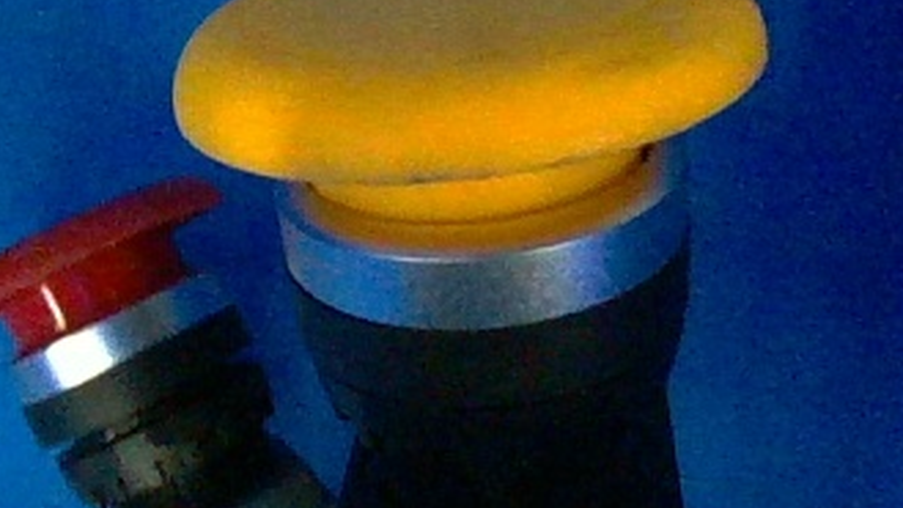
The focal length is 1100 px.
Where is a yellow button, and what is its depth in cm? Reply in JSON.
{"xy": [462, 78], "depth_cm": 6.8}
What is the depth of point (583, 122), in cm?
6.6
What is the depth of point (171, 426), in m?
0.15
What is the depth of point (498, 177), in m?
0.07
